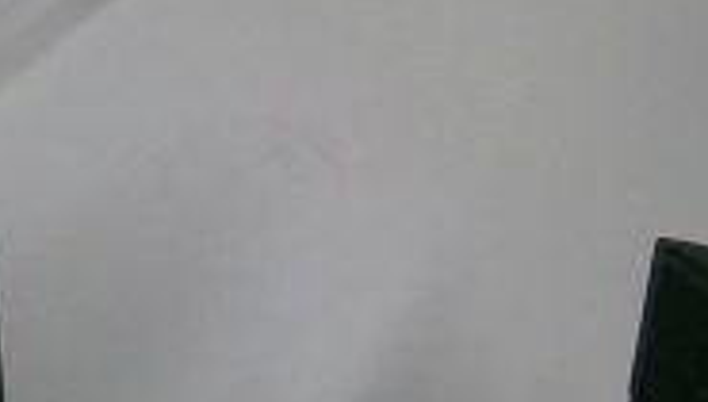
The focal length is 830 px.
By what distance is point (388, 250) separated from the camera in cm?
18.0

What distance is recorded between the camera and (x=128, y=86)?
7.59 inches

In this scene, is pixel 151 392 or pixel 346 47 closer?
pixel 151 392

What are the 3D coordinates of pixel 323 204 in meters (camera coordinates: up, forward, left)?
(-0.001, 0.184, 0.007)

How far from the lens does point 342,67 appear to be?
213mm

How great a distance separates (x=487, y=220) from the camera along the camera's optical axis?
0.630ft

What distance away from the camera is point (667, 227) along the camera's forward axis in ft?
0.663

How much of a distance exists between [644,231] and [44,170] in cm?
13.6

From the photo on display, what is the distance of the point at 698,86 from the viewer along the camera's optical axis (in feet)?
0.787

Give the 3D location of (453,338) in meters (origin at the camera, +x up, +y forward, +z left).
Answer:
(-0.028, 0.170, -0.019)

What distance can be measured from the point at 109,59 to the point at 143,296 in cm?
6.8

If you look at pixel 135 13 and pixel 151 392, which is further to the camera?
pixel 135 13

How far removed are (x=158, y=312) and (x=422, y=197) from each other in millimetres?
67

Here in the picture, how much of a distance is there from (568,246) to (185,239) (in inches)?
3.35

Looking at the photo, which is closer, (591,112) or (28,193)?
(28,193)

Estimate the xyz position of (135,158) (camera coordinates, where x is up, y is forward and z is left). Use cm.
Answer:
(0.9, 18.0, 4.8)

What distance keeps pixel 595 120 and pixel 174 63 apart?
107 millimetres

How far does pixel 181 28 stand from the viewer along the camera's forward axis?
0.209 metres

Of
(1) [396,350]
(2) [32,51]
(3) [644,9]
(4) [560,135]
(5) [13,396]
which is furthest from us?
(3) [644,9]

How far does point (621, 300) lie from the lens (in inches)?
7.31

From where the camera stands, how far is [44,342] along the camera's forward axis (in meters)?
0.148

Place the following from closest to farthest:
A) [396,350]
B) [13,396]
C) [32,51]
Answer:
[13,396] < [396,350] < [32,51]

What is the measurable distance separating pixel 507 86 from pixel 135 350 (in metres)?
0.121
